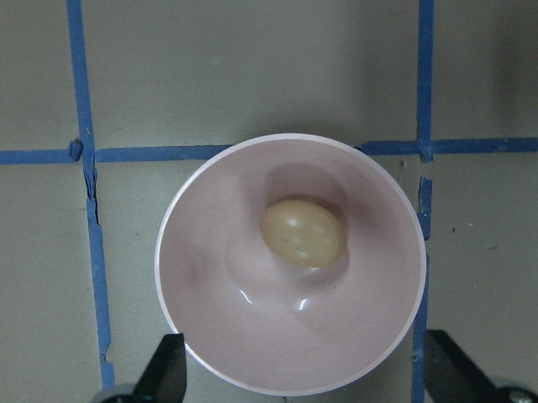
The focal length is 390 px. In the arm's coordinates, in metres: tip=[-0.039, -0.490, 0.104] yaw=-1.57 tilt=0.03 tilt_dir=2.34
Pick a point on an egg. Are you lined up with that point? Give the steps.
Egg: at (303, 232)
Where the gripper would land: (293, 267)
Gap right in the image ≈ 0.005 m
Gap up in the image ≈ 0.029 m
Image right, in the arm's axes = (cos(yaw), sin(yaw)) = (cos(-1.57), sin(-1.57)) = (0.001, -1.000)
Image up, in the arm's axes = (-sin(yaw), cos(yaw)) = (1.000, 0.001)
Move = gap right × image right + gap up × image up = 0.005 × (0.001, -1.000) + 0.029 × (1.000, 0.001) = (0.029, -0.005) m
Goal = tip + move = (-0.039, -0.490) + (0.029, -0.005) = (-0.010, -0.495) m
Distance to move = √(0.029² + (-0.005)²) = 0.029 m
Lined up (within 0.02 m)? 0.029 ≥ 0.02, so no
